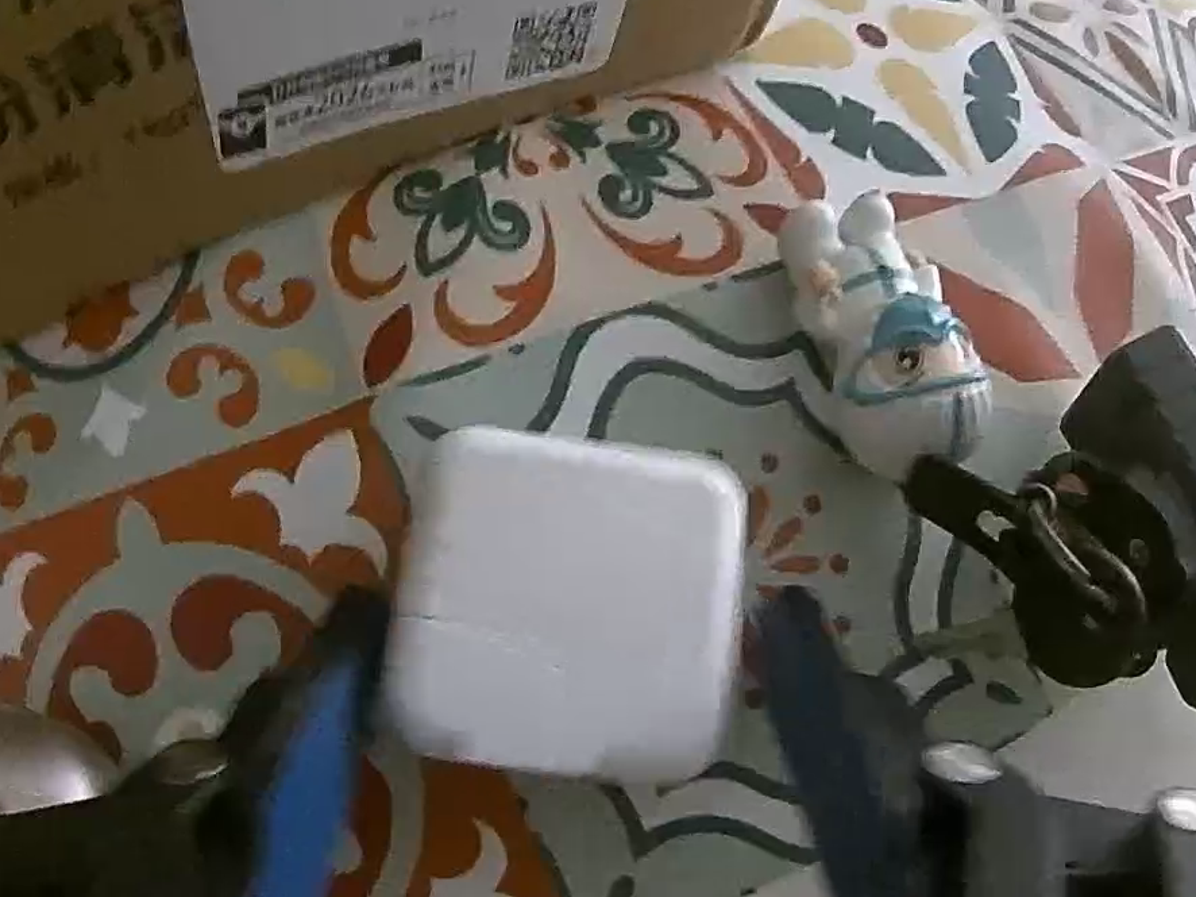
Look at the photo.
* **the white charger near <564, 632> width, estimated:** 4.3 cm
